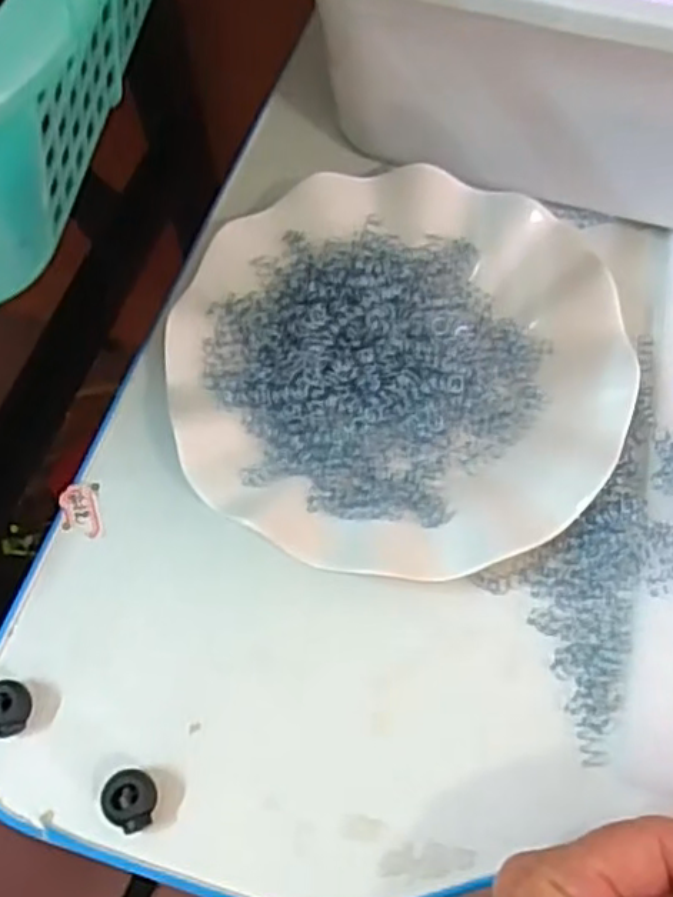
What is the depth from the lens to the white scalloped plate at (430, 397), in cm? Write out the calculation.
Edge pixels: (164, 373), (641, 373)
Physical size across the view ≈ 19.7 cm
Apparent size = 641 − 164 = 477 px
Focal length ≈ 860 px
Distance = focal length × physical size / apparent size = 860 × 19.7 / 477 = 35.5 cm
